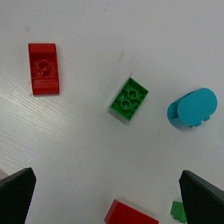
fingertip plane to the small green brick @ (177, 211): 7 cm
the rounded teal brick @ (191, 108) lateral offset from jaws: right 10 cm
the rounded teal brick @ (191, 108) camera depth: 33 cm
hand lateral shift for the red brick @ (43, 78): left 8 cm
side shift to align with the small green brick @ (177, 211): right 9 cm
